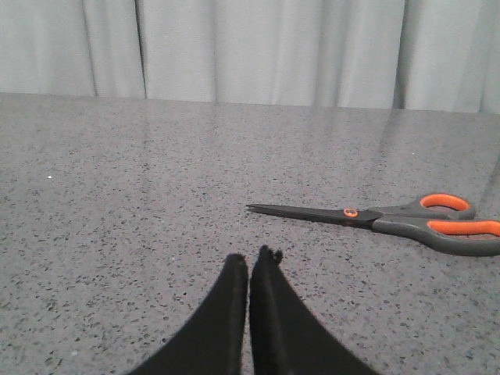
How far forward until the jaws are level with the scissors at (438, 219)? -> Something like 18.3 cm.
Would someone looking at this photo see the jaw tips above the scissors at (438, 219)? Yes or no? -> No.
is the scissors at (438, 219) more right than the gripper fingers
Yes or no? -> Yes
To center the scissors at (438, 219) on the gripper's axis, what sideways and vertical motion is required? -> You'd move 15.6 cm to the right and 7.5 cm down.
